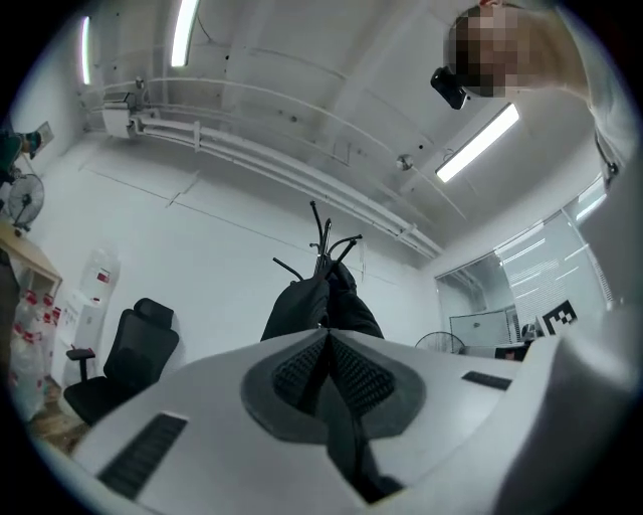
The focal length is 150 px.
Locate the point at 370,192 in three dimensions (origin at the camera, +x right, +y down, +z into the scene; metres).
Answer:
(0.845, -1.116, 2.533)

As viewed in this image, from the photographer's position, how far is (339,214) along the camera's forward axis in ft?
7.36

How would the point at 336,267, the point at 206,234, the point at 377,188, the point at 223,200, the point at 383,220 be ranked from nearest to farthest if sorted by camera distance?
the point at 336,267
the point at 206,234
the point at 223,200
the point at 383,220
the point at 377,188

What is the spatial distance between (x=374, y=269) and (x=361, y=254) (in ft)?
0.90

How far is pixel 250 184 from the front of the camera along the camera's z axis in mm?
1795

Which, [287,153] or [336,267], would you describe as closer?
[336,267]

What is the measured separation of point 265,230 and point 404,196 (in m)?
2.38

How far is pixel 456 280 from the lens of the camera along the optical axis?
2.10 m

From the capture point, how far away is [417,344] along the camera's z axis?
5.371 ft

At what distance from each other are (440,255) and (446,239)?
307 millimetres

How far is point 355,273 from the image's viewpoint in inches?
74.57

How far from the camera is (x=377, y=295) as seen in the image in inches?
74.19

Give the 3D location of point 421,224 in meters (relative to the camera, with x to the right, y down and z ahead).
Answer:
(1.906, -0.585, 2.610)

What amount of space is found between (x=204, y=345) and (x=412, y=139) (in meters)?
3.37

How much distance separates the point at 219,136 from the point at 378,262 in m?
2.54

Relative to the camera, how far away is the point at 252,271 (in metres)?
1.37

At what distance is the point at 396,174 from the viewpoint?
2237 mm

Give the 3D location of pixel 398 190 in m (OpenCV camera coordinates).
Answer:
(1.246, -1.066, 2.248)

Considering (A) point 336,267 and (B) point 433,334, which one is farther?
(B) point 433,334

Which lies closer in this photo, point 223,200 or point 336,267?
point 336,267

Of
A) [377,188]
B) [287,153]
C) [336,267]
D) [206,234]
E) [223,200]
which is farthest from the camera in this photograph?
[377,188]

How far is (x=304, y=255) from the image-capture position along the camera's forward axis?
1.70m

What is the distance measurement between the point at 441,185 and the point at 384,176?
99.6 centimetres
